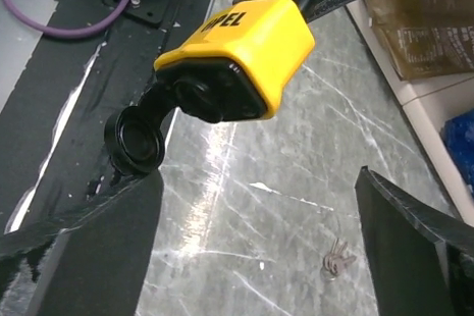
Q1. How wide must the gripper open to fit around the yellow padlock at (256, 43)?
A1. roughly 2.0 inches

Q2. Camera distance of the yellow padlock at (256, 43)?
A2. roughly 4.6 inches

